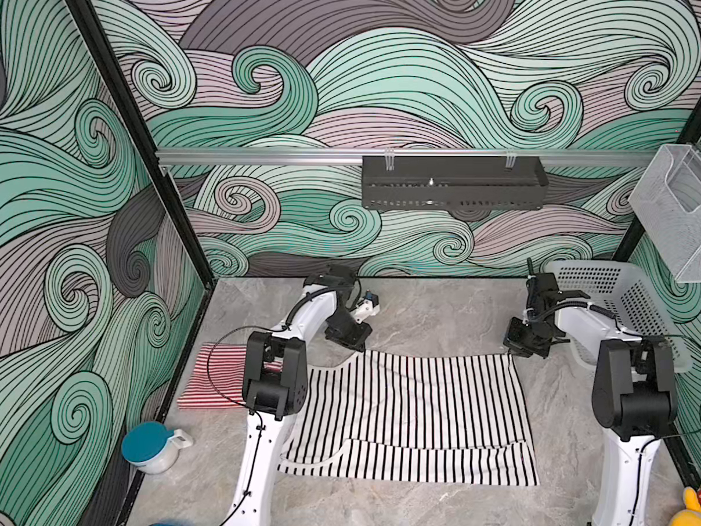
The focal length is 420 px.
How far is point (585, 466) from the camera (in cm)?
88.9
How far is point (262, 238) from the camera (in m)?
1.154
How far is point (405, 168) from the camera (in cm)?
96.7
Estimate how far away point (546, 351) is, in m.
0.940
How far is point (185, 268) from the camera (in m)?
1.161
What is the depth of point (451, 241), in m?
1.196
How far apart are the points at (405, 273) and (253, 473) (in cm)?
76.3
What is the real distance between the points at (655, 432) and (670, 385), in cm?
6.9
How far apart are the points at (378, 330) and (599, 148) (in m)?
0.680
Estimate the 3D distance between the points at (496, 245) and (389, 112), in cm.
48.5
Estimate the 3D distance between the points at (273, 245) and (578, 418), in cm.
88.2
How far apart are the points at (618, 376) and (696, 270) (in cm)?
40.6
